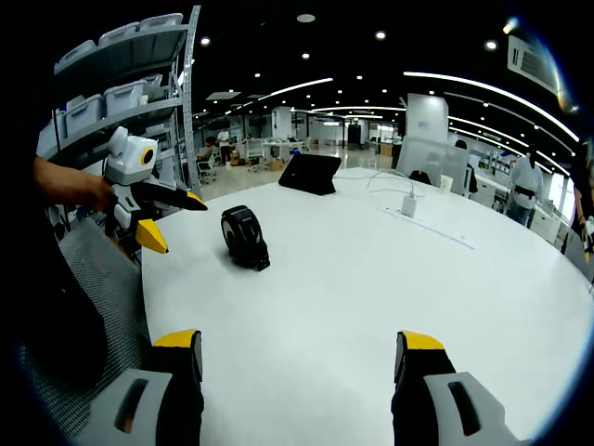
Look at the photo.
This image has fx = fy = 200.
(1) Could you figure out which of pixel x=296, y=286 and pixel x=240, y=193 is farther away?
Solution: pixel x=240, y=193
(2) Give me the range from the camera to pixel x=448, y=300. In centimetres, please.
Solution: 22.2
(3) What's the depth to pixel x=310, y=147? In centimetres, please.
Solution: 491.6
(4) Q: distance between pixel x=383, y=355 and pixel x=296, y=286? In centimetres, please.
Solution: 15.0
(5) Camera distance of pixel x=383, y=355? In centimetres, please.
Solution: 17.0
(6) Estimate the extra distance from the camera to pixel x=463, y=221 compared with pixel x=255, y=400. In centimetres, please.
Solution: 33.1
